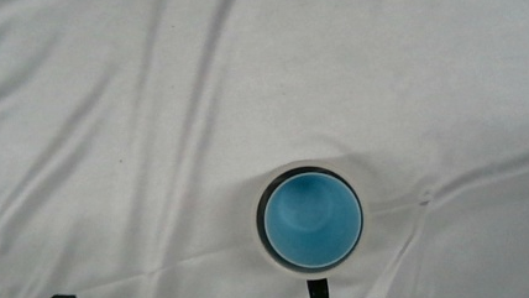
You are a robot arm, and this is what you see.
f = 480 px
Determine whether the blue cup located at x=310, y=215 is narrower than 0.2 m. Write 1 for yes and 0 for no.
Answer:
1
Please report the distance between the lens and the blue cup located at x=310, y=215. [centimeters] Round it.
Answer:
Around 39 cm
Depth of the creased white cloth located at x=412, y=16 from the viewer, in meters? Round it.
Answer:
Around 0.46 m
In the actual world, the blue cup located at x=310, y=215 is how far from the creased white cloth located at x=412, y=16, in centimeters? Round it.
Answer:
Around 22 cm
